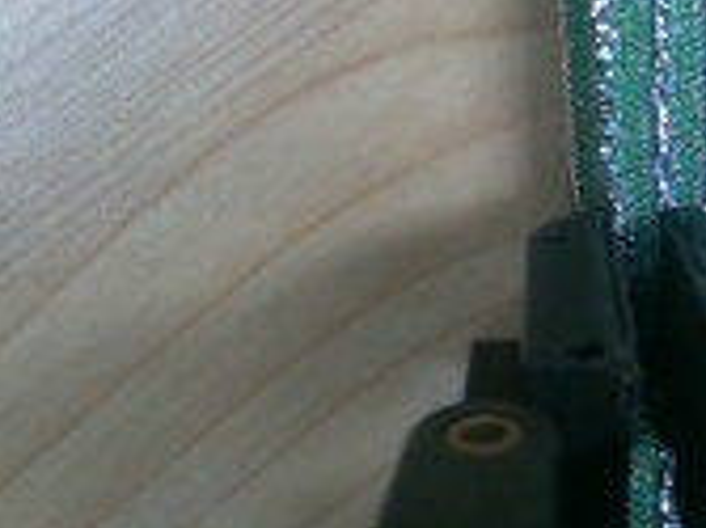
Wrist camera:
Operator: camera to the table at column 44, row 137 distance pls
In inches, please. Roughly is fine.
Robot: 4 in
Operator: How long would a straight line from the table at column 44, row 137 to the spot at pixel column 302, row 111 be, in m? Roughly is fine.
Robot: 0.03 m
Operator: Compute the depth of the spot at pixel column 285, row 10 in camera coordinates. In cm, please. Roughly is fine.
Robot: 11 cm
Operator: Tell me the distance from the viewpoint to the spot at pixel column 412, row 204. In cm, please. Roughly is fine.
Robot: 11 cm
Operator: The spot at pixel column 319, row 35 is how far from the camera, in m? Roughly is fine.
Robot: 0.11 m
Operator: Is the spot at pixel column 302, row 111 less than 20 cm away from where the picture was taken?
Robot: Yes
